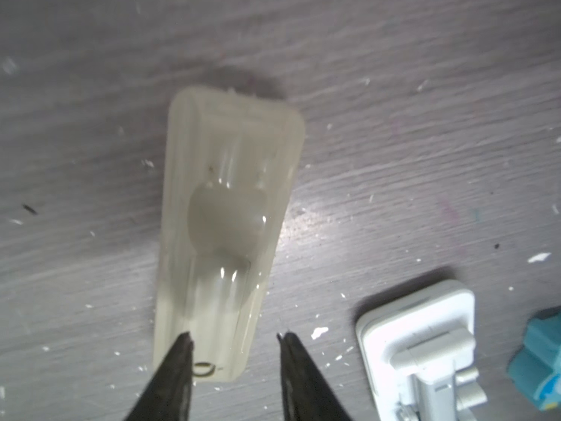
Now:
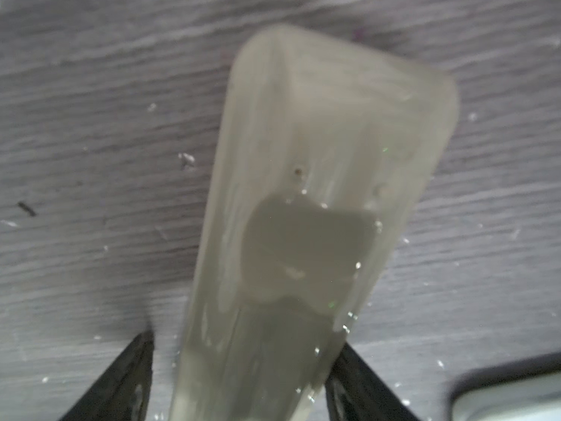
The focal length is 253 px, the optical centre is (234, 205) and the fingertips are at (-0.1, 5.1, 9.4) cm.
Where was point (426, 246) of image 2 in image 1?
[318, 211]
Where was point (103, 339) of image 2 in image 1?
[93, 307]
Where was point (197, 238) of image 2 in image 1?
[159, 218]
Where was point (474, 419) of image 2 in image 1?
[366, 330]
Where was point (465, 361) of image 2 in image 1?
[359, 291]
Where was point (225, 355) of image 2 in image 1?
[184, 295]
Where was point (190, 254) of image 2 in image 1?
[156, 232]
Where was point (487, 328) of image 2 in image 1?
[368, 266]
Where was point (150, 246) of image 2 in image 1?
[126, 228]
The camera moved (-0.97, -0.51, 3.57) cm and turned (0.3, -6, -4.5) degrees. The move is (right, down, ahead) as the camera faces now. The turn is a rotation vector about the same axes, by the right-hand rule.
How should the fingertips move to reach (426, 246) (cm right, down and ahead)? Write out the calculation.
In image 1: (318, 211)
Lens distortion: small
Corrected for the turn = (318, 211) rotated by (-0.3, 6, 4.5) degrees = (348, 221)
Disparity in x = 348 - 426 = -78 px
Pixels from centre = 348 - 234 = 114 px
Depth = (focal length * move right - pixels from centre * move ahead) / disparity = (253 * (-0.97) - 114 * 3.57) / (-78) = (-245.41 - 406.98) / (-78) = -652.39 / (-78) = 8.4 cm
Right of the camera = (x - centre x) * depth / focal length = (426 - 234) * 8.4 / 253 = 6.4 cm
Down from the camera = (y - centre y) * depth / focal length = (246 - 205) * 8.4 / 253 = 1.4 cm
From the fingertips = (right, down, depth) - fingertips = (6.4, 1.4, 8.4) - (-0.1, 5.1, 9.4) = (6.5, -3.7, -1.0) cm
If I closed now, would that point be between the fingertips? no
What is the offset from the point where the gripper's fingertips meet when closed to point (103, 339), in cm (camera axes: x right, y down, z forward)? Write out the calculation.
In image 1: (93, 307)
Lens distortion: small
Corrected for the turn = (93, 307) rotated by (-0.3, 6, 4.5) degrees = (119, 293)
Disparity in y = 293 - 339 = -46 px
Pixels from centre = 293 - 205 = 88 px
Depth = (focal length * move down - pixels from centre * move ahead) / disparity = (253 * (-0.51) - 88 * 3.57) / (-46) = (-129.03 - 314.16) / (-46) = -443.19 / (-46) = 9.6 cm
Right of the camera: about -5.0 cm
Down from the camera: about 4.8 cm
From the fingertips = (right, down, depth) - fingertips = (-5.0, 4.8, 9.6) - (-0.1, 5.1, 9.4) = (-4.9, -0.3, 0.2) cm
If I closed now, would that point be between the fingertips? maybe
